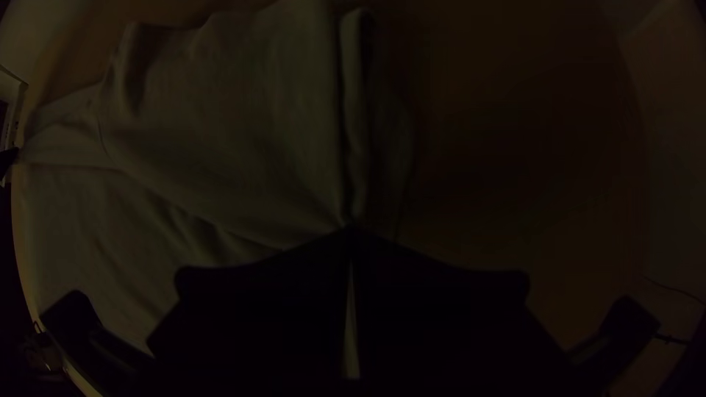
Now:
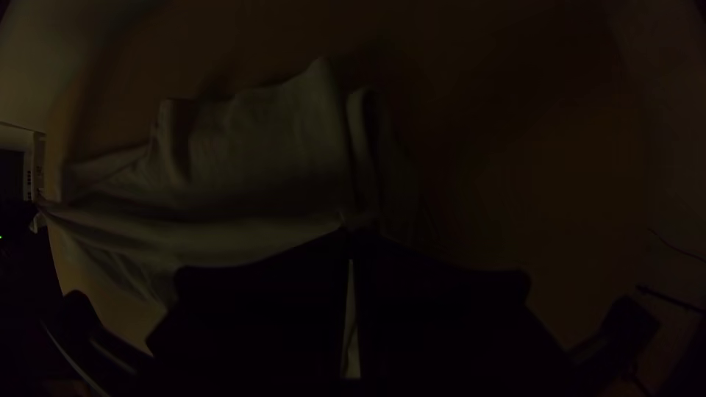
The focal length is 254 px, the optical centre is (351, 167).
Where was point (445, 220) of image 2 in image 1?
[443, 197]
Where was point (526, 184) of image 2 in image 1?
[538, 168]
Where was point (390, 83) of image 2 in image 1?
[388, 32]
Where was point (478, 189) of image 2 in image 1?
[485, 164]
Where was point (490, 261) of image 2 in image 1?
[495, 261]
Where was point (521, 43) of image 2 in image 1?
[531, 26]
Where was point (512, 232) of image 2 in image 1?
[522, 226]
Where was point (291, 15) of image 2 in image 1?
out of view
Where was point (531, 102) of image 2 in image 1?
[542, 82]
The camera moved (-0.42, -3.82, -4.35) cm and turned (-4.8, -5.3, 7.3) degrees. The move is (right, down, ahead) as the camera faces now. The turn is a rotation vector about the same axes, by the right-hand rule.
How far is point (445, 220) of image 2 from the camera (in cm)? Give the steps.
In image 1: (443, 197)
Lens distortion: small
Corrected for the turn = (443, 197) rotated by (4.8, 5.3, -7.3) degrees = (472, 163)
Parallax in y = 163 - 220 = -57 px
Pixels from centre = 163 - 167 = -4 px
Depth = (focal length × move down - pixels from centre × move ahead) / parallax = (254 × (-3.82) - (-4) × (-4.35)) / (-57) = (-970.28 - 17.4) / (-57) = -987.68 / (-57) = 17.3 cm
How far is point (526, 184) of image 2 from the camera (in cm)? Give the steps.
In image 1: (538, 168)
Lens distortion: too large to triangulate
Depth by eye ≈ 16.0 cm
